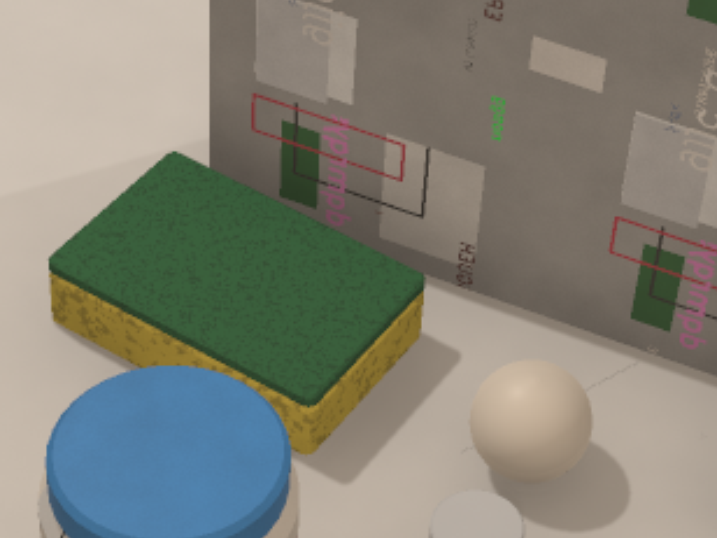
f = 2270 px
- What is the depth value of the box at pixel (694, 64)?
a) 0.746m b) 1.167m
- a) 0.746m
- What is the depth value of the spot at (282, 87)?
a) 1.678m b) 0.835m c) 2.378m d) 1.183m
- b) 0.835m
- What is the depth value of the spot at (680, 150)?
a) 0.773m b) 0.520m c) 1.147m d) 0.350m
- a) 0.773m
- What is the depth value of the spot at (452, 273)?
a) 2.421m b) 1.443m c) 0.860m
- c) 0.860m
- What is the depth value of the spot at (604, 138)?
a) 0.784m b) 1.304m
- a) 0.784m
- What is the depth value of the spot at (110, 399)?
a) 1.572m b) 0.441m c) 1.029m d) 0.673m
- d) 0.673m
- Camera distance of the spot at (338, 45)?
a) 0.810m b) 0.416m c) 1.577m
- a) 0.810m
